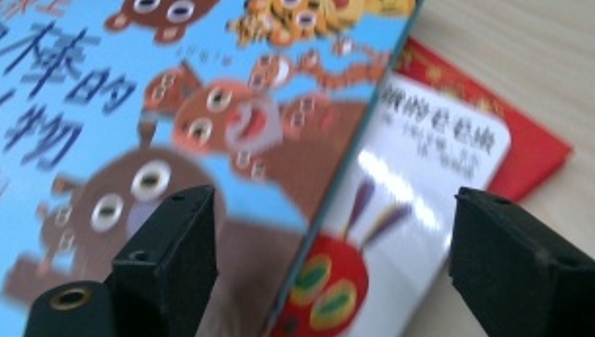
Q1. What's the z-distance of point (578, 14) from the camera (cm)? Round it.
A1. 20

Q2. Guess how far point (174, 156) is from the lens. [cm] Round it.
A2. 14

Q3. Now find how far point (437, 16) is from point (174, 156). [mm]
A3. 150

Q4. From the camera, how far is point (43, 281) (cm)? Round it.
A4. 12

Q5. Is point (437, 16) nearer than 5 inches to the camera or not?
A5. No.

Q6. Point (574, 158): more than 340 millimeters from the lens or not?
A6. No.

